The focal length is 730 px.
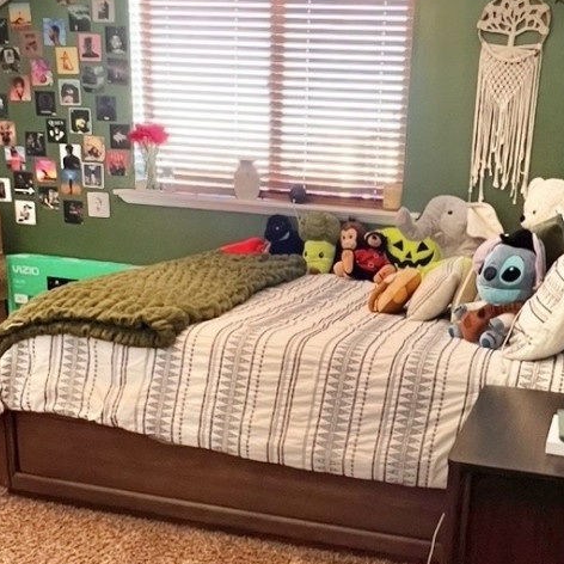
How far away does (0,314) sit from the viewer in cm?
447

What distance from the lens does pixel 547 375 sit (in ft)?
6.70

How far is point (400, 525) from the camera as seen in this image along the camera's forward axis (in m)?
2.18

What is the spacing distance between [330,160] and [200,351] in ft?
6.66

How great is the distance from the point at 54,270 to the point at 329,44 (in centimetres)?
202

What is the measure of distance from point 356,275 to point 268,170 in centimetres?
90

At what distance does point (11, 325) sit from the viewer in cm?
256

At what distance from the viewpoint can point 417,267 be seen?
144 inches

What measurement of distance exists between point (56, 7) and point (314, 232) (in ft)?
6.32

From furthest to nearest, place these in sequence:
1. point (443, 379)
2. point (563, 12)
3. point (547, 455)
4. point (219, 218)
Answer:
point (219, 218), point (563, 12), point (443, 379), point (547, 455)

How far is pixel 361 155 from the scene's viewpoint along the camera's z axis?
4043mm

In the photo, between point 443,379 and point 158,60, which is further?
point 158,60

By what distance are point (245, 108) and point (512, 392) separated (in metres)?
2.79

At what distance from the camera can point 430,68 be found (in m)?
3.86

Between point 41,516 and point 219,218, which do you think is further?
point 219,218

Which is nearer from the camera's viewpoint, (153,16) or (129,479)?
(129,479)

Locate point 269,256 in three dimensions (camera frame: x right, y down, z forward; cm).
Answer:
(-5, -11, 370)

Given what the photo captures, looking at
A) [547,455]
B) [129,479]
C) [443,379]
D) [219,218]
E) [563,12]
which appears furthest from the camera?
[219,218]

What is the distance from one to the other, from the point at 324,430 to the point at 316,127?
2.30 meters

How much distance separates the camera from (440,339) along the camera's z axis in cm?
239

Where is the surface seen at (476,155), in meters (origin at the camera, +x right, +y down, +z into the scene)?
(1.01, -0.63, 3.81)

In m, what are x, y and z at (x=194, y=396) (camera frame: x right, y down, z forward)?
(-0.27, 0.37, 2.33)

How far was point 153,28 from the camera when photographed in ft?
14.3
